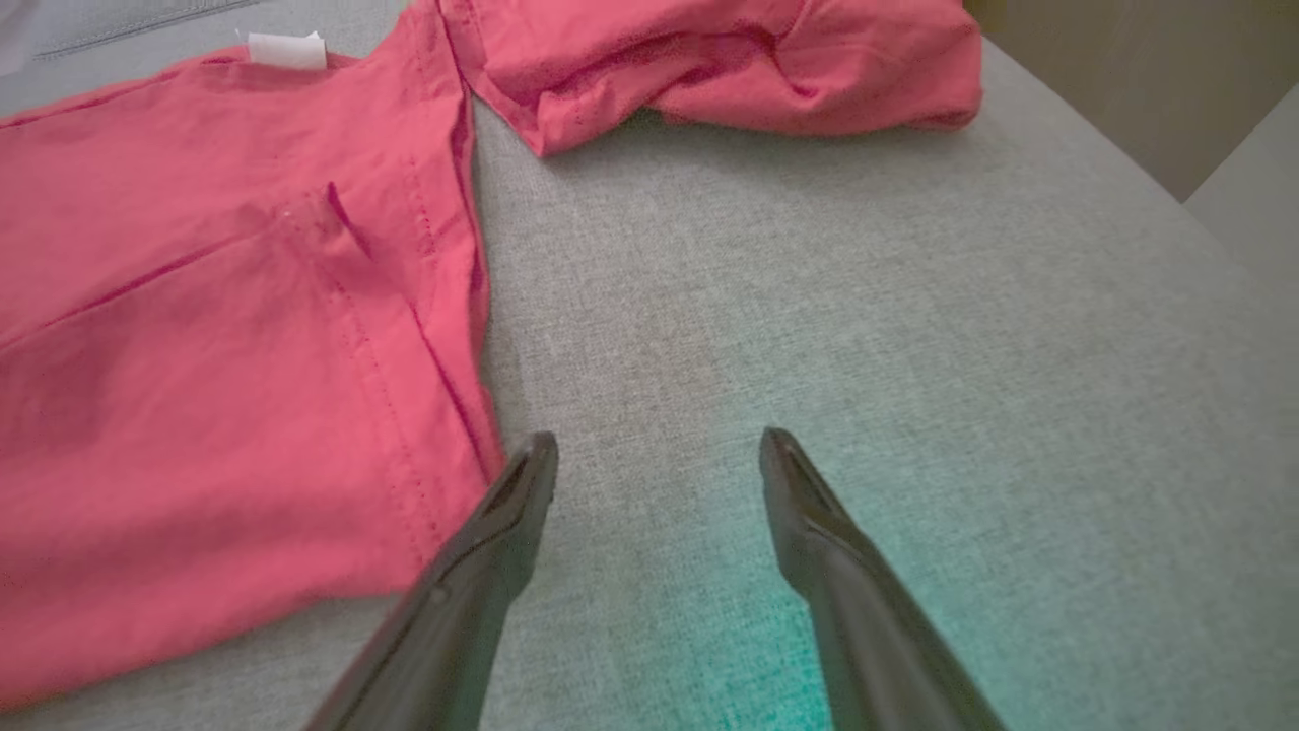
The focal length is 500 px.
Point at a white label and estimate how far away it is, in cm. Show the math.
Pixel: (288, 48)
Edge pixels: (249, 51), (327, 51)
Apparent size = 327 - 249 = 78 px
True size ≈ 2.8 cm
Depth = focal length × true size / apparent size = 500 × 2.8 / 78 = 17.9 cm
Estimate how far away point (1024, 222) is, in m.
0.155
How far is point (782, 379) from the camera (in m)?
0.127
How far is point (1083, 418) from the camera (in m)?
0.125
